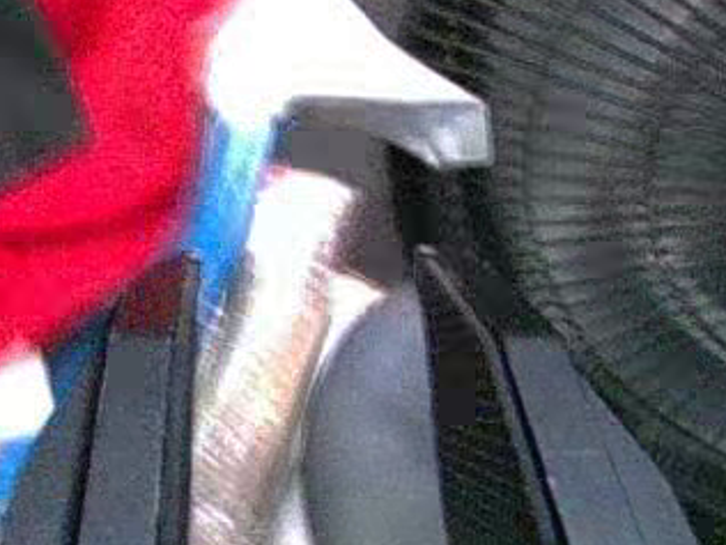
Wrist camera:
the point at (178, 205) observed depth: 10.2 in.
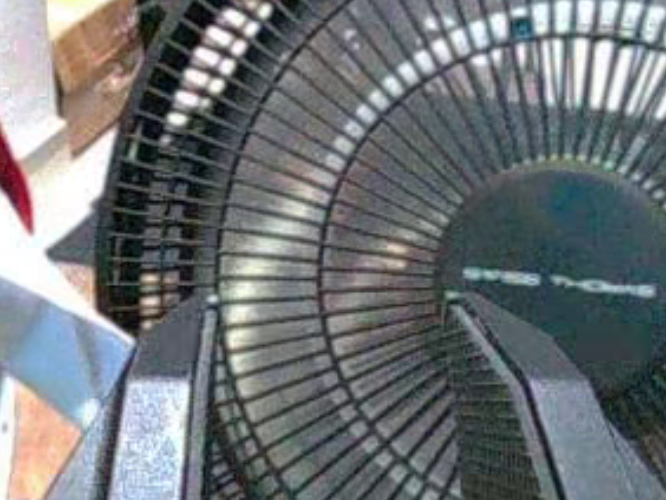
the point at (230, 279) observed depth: 13.7 in.
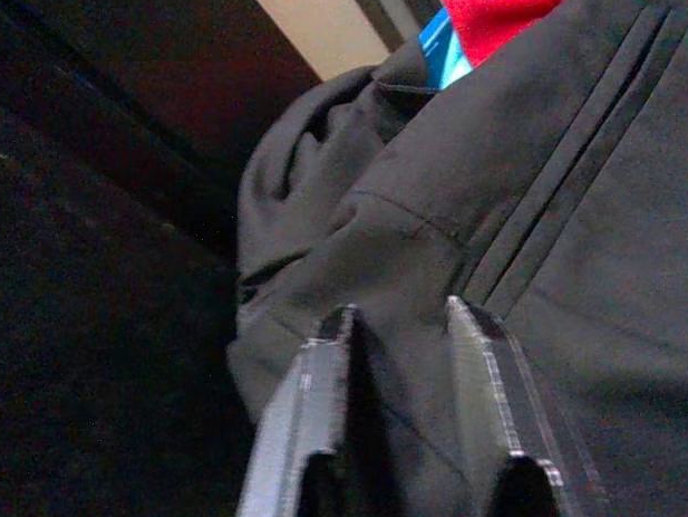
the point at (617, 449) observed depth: 3.3 in.
